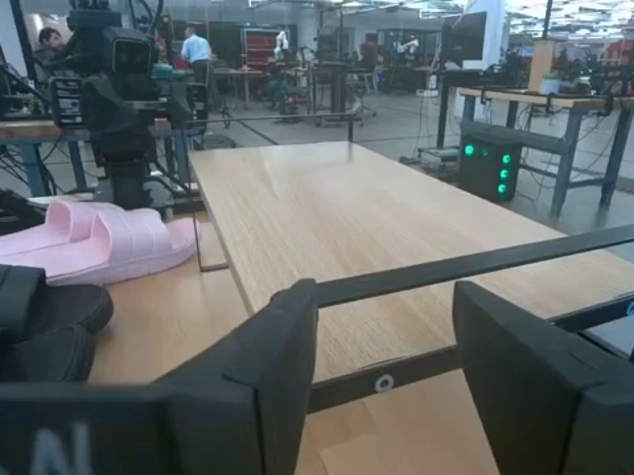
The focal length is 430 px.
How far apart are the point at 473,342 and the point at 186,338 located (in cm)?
39.4

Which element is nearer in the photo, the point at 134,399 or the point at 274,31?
the point at 134,399

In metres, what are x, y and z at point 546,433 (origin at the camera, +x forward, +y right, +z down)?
(0.065, 0.036, 0.031)

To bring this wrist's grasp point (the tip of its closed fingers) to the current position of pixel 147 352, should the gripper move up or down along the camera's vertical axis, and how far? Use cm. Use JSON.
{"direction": "down", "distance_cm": 9.1}

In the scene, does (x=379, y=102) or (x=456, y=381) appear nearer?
(x=456, y=381)

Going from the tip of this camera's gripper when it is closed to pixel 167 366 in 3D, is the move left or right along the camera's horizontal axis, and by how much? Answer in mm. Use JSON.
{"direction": "left", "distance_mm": 153}

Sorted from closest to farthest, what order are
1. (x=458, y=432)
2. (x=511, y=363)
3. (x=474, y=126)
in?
(x=511, y=363) → (x=458, y=432) → (x=474, y=126)

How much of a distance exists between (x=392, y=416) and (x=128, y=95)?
0.500 metres

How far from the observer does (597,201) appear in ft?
10.999

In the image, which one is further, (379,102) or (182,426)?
(379,102)

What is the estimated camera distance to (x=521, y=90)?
11.268 ft

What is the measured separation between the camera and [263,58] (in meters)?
4.903

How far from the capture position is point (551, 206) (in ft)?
10.707

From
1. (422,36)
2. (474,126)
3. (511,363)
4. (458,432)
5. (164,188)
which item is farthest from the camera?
(422,36)

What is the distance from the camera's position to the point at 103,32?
570 mm

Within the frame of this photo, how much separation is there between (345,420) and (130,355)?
21.4 centimetres

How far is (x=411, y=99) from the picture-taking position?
4.992 m

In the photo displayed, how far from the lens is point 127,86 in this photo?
0.566m

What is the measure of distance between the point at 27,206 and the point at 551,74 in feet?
12.110

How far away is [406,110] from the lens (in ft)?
16.468

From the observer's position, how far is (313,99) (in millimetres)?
4968

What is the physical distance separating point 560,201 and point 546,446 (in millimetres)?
3687

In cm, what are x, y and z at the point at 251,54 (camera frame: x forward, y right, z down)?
(487.0, -72.2, -204.4)

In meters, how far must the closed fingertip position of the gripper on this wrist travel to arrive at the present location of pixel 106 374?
0.365

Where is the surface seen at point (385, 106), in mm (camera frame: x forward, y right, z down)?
(5073, 812, -1557)

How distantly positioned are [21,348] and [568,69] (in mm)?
4007

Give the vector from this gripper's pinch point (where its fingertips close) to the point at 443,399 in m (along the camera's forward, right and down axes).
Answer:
(0.246, 0.088, 0.117)
